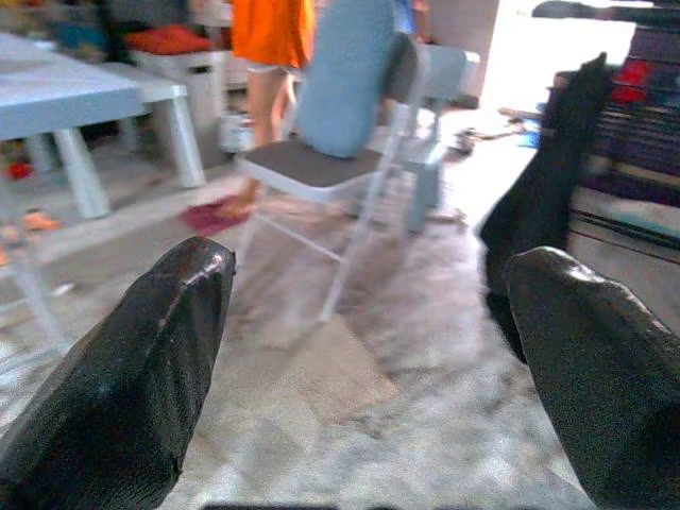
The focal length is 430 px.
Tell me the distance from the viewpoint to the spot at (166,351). approx. 6.6 cm
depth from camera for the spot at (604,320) approx. 7.0 cm
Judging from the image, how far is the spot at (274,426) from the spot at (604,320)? approx. 99.6 cm
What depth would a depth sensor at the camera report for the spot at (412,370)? approx. 110.7 cm
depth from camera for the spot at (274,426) approx. 96.8 cm
